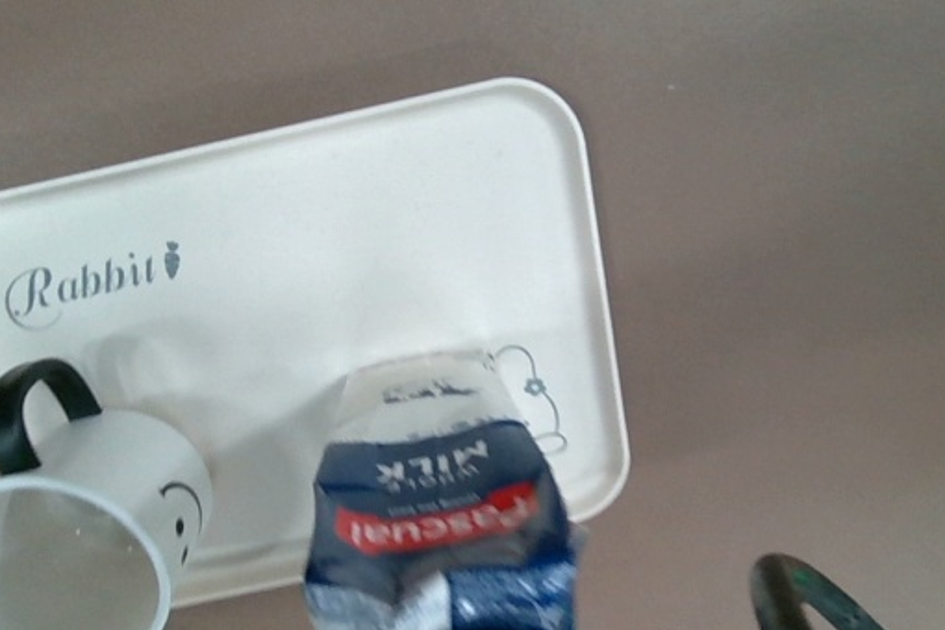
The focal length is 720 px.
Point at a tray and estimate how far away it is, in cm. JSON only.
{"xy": [215, 282], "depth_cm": 33.3}
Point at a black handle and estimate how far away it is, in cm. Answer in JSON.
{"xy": [2, 414], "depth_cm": 28.0}
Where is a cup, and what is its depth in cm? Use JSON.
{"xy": [54, 560], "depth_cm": 33.9}
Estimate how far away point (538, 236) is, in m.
0.33
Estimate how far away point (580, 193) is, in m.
0.33
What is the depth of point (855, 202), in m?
0.34
